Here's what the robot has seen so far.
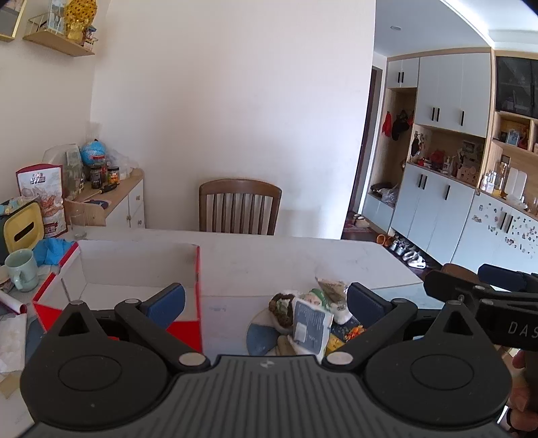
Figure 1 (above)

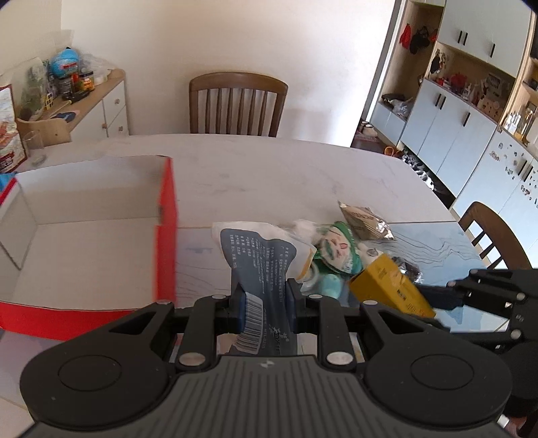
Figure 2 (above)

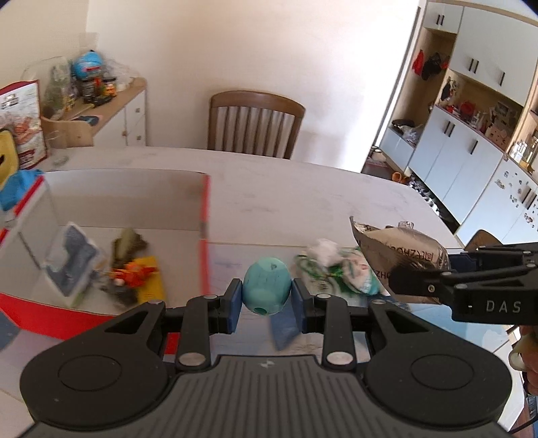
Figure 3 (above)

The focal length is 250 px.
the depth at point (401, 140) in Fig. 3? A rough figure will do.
254 cm from the camera.

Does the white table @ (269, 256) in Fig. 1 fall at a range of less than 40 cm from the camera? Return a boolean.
false

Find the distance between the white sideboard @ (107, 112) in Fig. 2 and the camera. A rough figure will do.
Roughly 76 cm.

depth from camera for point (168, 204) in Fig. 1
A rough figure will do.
Roughly 135 cm from the viewpoint.

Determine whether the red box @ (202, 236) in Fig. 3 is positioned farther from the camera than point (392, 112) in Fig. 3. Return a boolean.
false

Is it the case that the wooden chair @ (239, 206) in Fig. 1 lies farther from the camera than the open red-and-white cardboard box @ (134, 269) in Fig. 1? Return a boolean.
true

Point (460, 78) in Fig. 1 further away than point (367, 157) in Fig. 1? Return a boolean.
false

